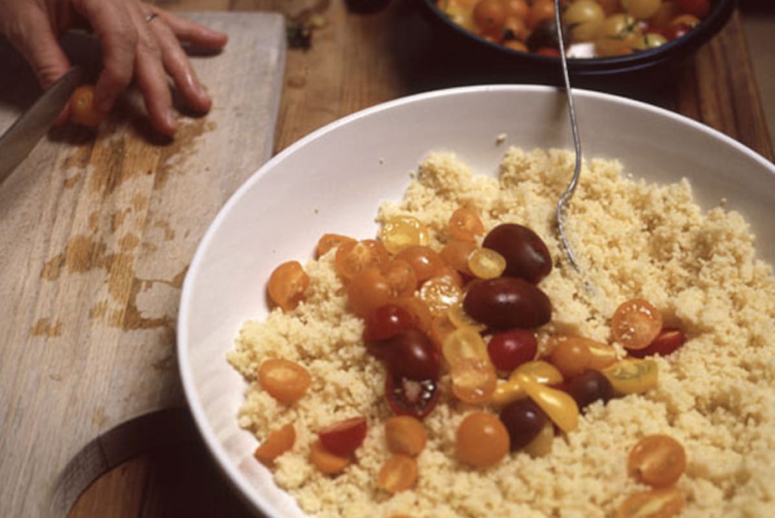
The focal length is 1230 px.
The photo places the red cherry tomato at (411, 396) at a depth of 497mm.
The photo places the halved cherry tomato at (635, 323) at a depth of 531mm.
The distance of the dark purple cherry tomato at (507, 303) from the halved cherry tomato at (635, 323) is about 61mm.
